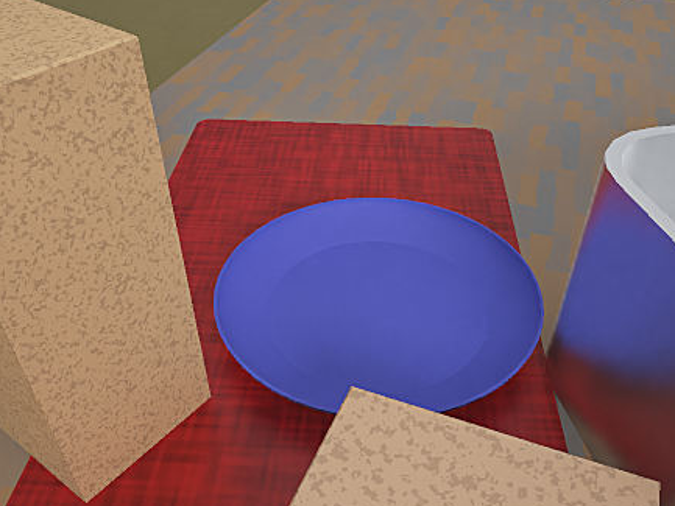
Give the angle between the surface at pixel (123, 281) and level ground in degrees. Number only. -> 90
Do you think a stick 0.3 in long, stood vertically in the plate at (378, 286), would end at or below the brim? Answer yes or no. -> yes
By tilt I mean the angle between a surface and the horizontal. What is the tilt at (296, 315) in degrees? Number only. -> 0
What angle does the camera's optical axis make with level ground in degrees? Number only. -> 38
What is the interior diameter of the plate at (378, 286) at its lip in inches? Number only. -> 6.0
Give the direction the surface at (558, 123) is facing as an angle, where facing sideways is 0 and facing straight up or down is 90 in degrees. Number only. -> 90
